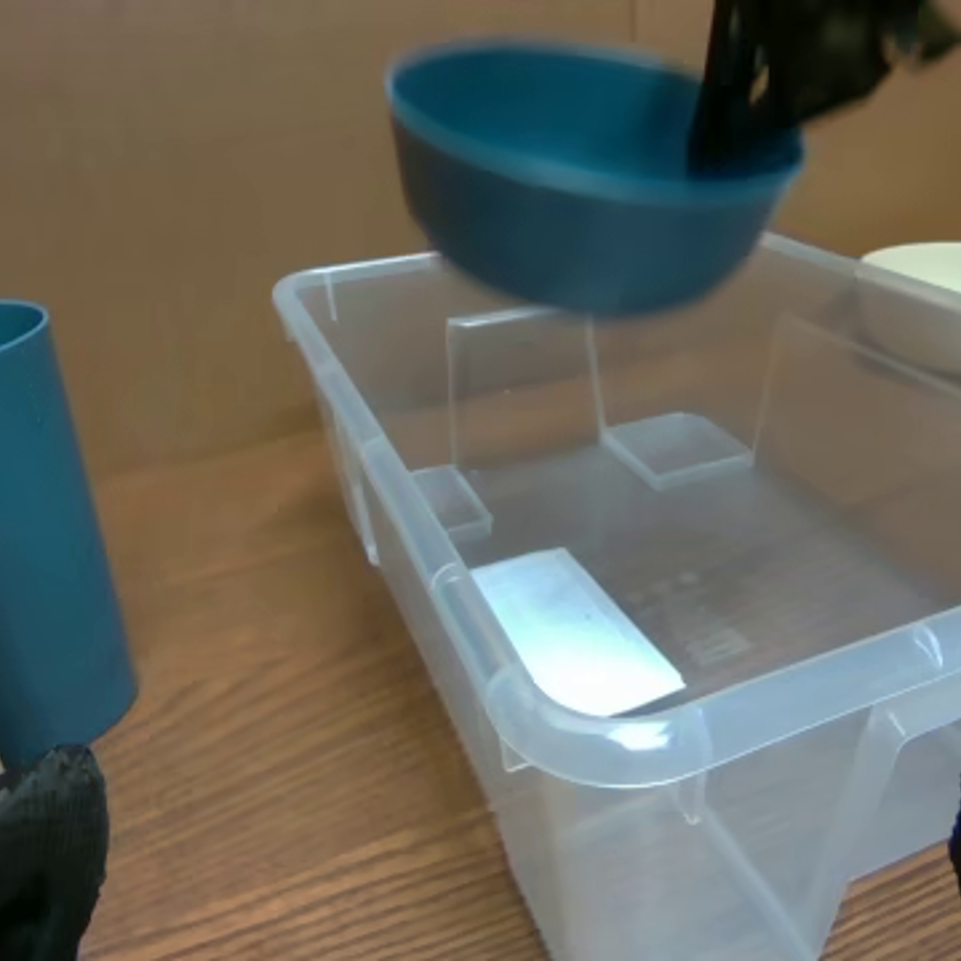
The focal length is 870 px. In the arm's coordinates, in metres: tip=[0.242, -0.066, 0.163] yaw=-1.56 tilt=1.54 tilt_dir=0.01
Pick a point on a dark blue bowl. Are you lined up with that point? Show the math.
Dark blue bowl: pixel (553, 196)
Where the gripper would land, going straight down: below the picture
Offset right in the picture ~ 0.007 m
Offset up in the picture ~ 0.190 m
Picture right, in the arm's axes = (cos(yaw), sin(yaw)) = (cos(-1.56), sin(-1.56)) = (0.011, -1.000)
Picture up, in the arm's axes = (-sin(yaw), cos(yaw)) = (1.000, 0.011)
Move = offset right * picture right + offset up * picture up = 0.007 * (0.011, -1.000) + 0.190 * (1.000, 0.011) = (0.190, -0.005) m
Target = tip + move = (0.242, -0.066) + (0.190, -0.005) = (0.432, -0.071) m
Length of the move = sqrt(0.190**2 + (-0.005)**2) = 0.190 m
Lined up (within 0.02 m)? 0.190 >= 0.02, so no
